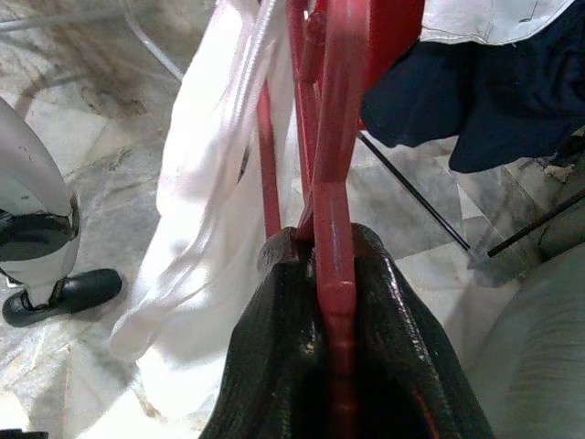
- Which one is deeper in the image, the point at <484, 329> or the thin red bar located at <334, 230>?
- The point at <484, 329> is further.
